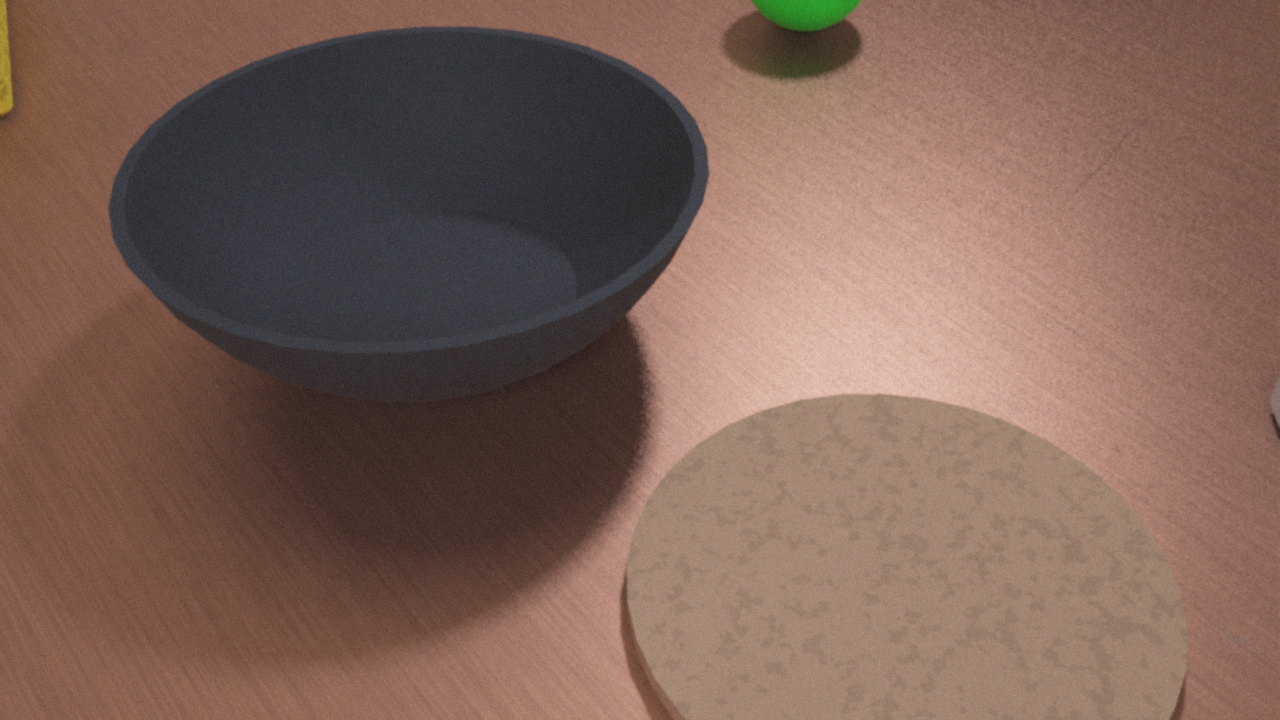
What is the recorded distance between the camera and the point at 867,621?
0.233 meters

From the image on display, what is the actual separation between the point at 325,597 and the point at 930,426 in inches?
4.82

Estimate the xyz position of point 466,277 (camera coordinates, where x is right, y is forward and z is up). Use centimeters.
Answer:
(-4.0, 30.8, 1.9)

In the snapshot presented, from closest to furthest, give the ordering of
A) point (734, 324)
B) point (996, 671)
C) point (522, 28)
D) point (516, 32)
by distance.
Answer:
point (996, 671), point (734, 324), point (516, 32), point (522, 28)

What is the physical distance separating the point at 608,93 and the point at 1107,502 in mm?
145

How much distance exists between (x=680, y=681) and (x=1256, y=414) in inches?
5.51

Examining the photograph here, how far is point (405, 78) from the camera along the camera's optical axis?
0.328 meters

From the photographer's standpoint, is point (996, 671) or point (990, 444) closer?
point (996, 671)

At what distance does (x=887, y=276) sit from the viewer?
1.032 ft

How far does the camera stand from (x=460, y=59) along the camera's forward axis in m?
0.327

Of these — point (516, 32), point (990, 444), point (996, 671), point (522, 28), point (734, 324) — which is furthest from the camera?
point (522, 28)

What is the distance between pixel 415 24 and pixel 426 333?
0.155 m

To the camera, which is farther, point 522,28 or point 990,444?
point 522,28

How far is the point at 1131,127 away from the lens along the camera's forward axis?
0.365 meters

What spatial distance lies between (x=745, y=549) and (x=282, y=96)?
15.9 cm

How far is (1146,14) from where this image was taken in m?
0.416

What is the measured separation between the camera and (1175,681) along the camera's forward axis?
0.733ft

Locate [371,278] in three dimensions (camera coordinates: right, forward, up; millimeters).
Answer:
(-62, 308, 19)

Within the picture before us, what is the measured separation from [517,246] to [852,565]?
119 mm

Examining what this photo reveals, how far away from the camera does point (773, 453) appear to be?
26.4cm

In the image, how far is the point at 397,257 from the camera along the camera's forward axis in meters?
0.314

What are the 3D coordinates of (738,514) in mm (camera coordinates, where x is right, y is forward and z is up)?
(19, 252, -29)

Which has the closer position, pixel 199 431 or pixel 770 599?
pixel 770 599
